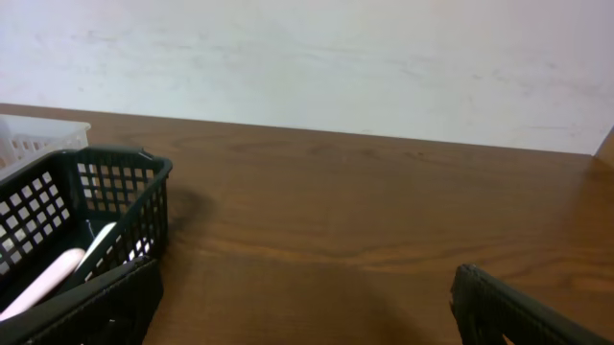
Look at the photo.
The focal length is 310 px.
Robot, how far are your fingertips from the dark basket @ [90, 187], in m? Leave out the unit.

0.325

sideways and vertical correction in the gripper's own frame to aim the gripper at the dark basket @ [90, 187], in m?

left by 0.228 and down by 0.080

